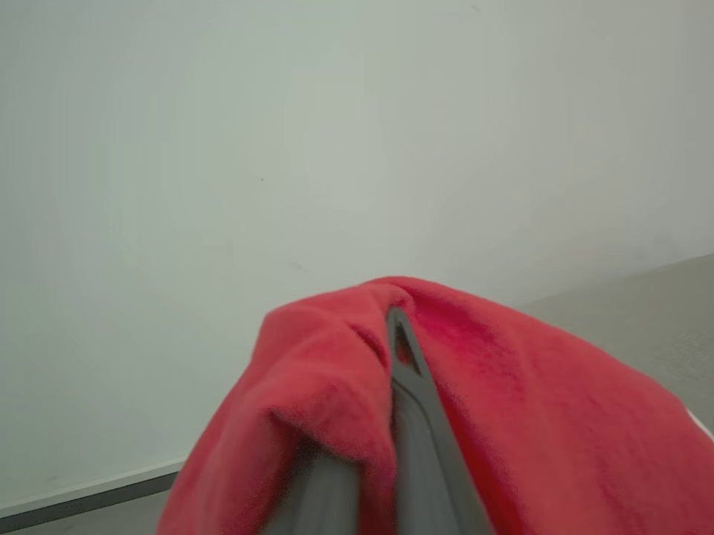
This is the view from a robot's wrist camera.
How far away from the viewer does point (454, 52) sit?
(A) 26.7 inches (B) 82.6 inches (C) 38.9 inches (D) 56.7 inches
(A)
From where this photo was taken, how far away is point (53, 22)?
(A) 14.3 inches (B) 9.2 inches (C) 22.3 inches (D) 5.9 inches
(C)
Tell me the distance between point (454, 52) and point (18, 270).
(A) 72.7 inches (B) 33.3 inches (C) 15.3 inches
(B)
Estimate the camera's range to point (293, 271).
(A) 60.2 inches (B) 13.4 inches (C) 28.4 inches (D) 127.5 inches
(C)
Range to point (222, 151)?
(A) 8.4 inches (B) 25.6 inches (C) 17.6 inches (D) 12.2 inches
(B)
Checking: how far is point (222, 151) from point (460, 241)?
(A) 19.2 inches (B) 9.6 inches (C) 76.9 inches (D) 38.4 inches
(A)
